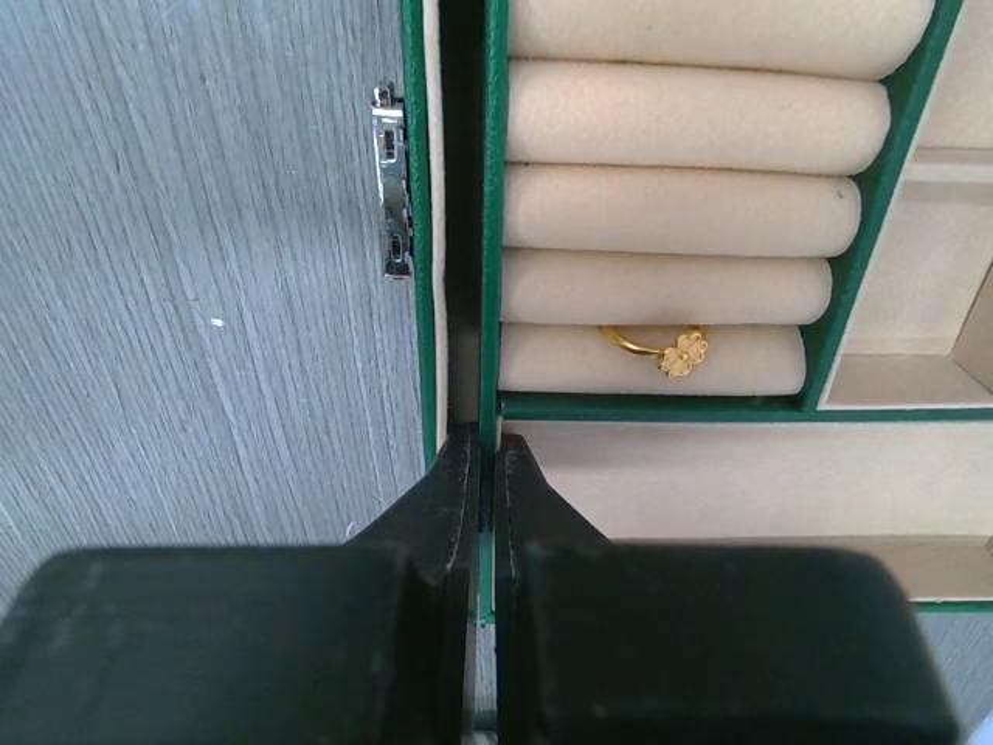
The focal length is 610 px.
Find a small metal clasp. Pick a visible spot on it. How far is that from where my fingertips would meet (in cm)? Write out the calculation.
Where the fingertips would meet: pixel (487, 445), depth ≈ 14.9 cm
Small metal clasp: pixel (388, 107), depth ≈ 10.5 cm
Ahead = object depth - fingertip depth = 10.5 - 14.9 = -4.4 cm
Right of the fingertips ≈ -1.6 cm
Down from the fingertips ≈ -6.4 cm
Distance = √(ahead² + right² + down²) = √((-4.4)² + (-1.6)² + (-6.4)²) = 7.9 cm
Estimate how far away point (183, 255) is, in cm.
17.1
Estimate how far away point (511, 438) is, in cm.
13.6
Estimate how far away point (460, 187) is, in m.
0.133
